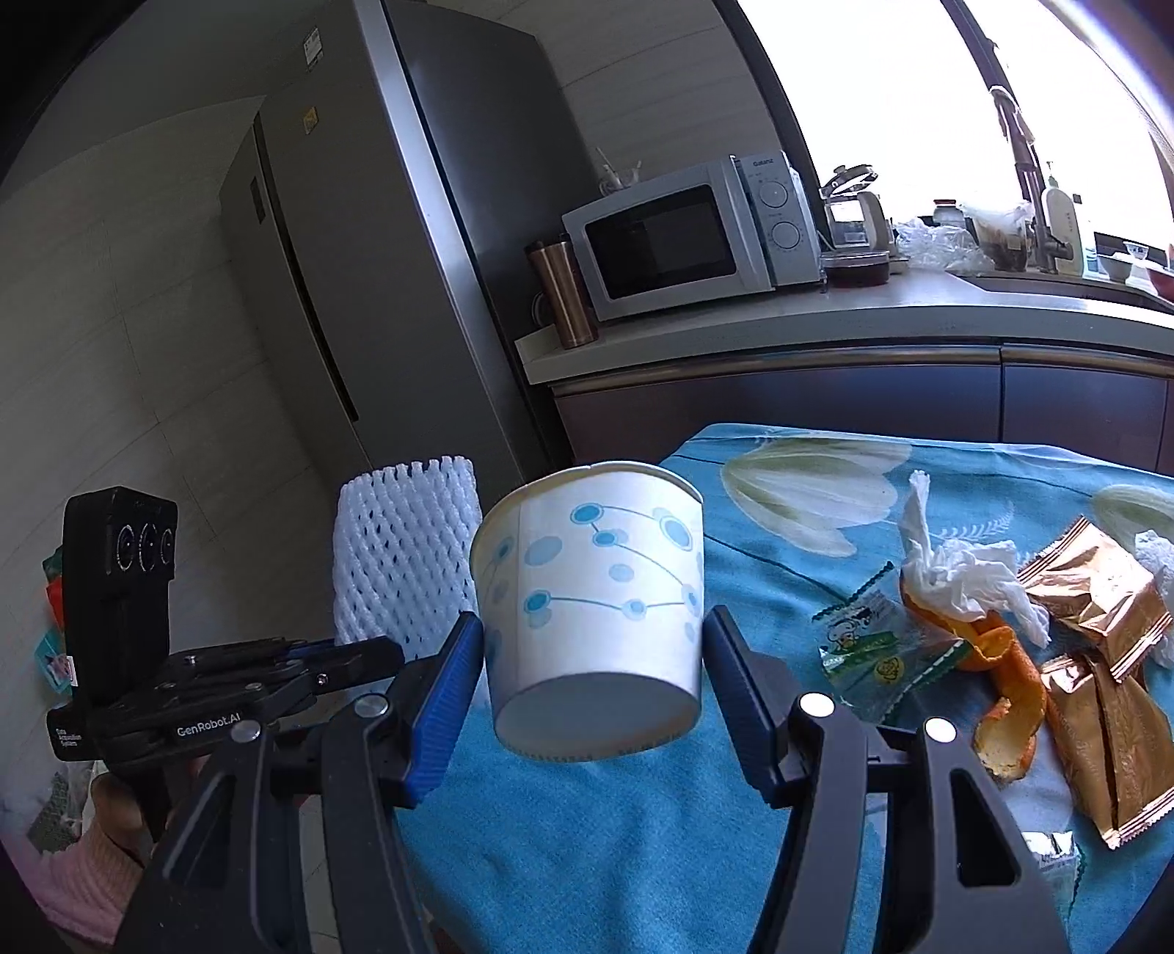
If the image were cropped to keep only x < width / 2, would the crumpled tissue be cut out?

yes

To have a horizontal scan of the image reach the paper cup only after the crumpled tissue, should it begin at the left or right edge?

right

